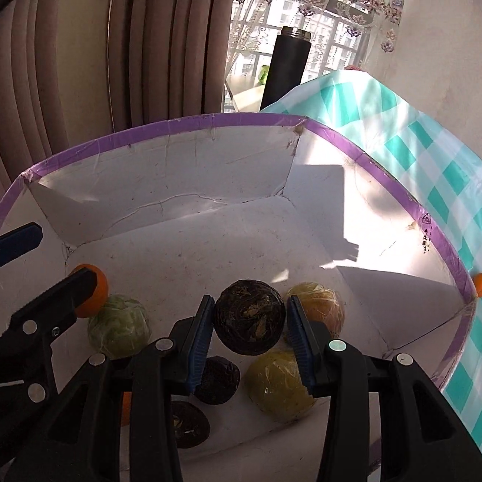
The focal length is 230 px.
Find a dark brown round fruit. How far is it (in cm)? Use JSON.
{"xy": [250, 321], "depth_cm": 10.2}
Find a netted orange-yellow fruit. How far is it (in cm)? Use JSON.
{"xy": [322, 308], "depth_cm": 17.7}
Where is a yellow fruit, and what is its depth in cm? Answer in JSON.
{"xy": [278, 386], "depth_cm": 14.0}
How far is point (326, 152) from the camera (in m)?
0.217
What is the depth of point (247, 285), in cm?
11.5
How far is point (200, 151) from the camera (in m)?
0.212
